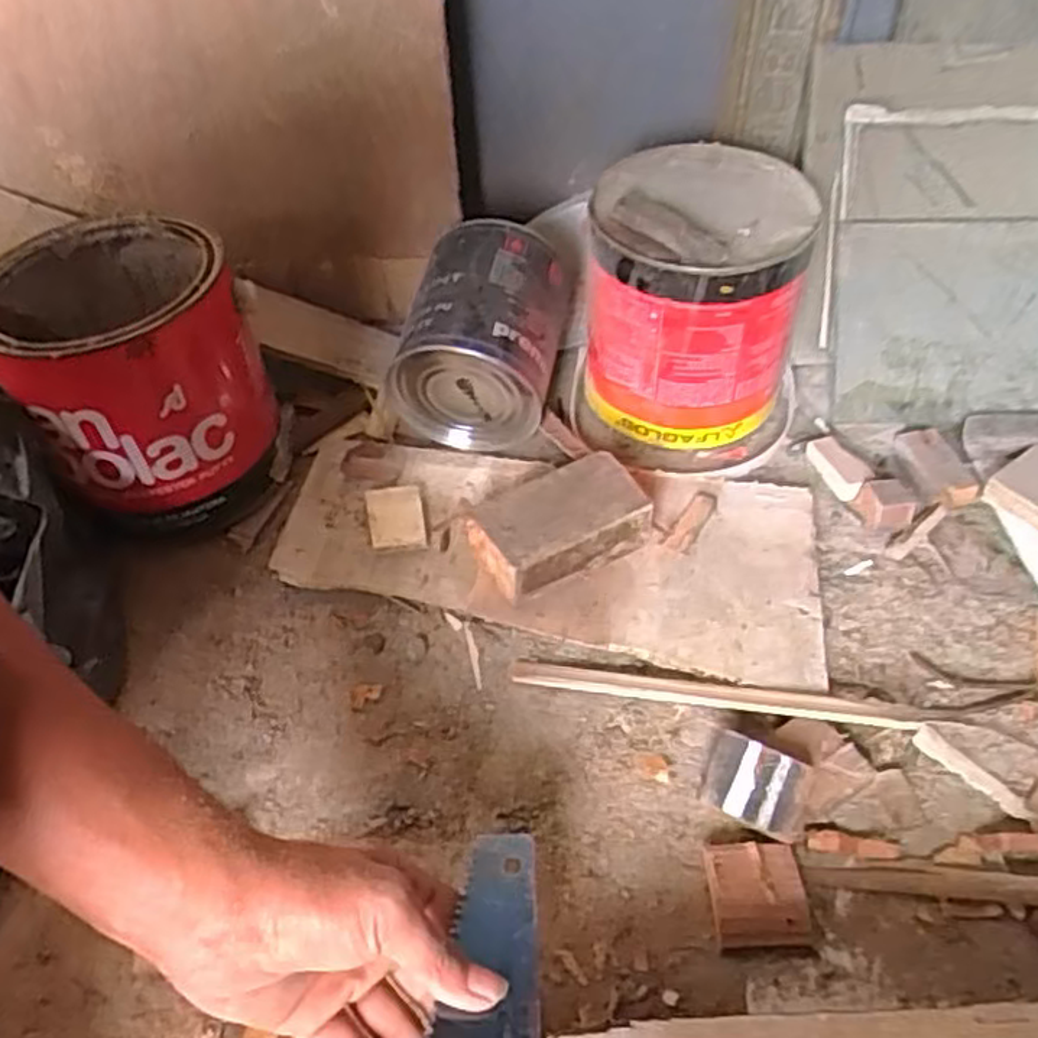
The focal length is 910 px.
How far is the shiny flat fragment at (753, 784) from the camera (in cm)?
47.5
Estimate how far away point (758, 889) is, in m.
0.435
